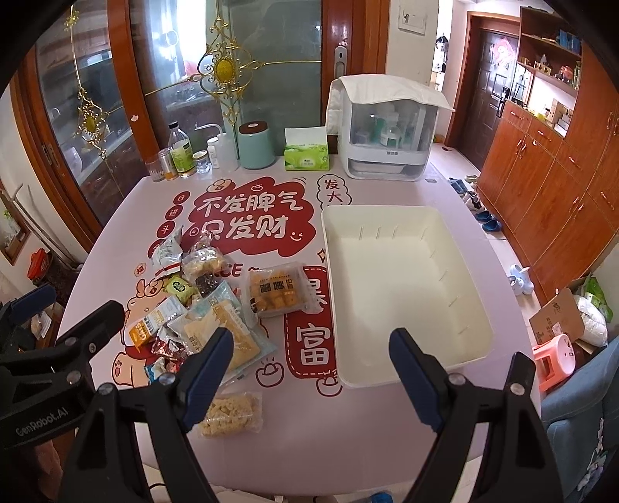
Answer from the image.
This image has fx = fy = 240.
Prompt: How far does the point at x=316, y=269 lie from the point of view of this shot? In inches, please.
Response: 17.6in

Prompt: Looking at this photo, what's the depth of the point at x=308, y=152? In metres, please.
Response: 0.617m

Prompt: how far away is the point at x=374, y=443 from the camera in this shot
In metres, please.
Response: 0.261m

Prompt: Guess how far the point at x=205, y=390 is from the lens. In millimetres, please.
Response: 79mm

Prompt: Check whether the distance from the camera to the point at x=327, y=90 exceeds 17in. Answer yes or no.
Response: Yes

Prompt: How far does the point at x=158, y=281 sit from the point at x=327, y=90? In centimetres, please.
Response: 69.5cm

